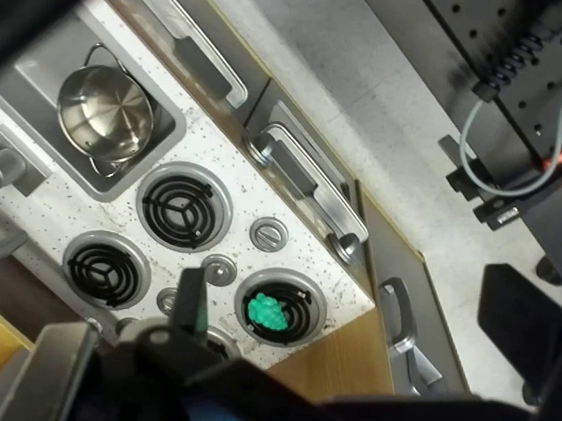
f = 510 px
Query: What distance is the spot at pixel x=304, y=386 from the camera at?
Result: 27.2 inches
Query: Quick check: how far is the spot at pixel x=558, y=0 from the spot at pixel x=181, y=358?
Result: 17.2 inches
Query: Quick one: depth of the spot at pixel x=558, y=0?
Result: 16.3 inches
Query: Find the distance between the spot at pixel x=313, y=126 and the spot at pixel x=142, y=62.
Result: 22.5 inches
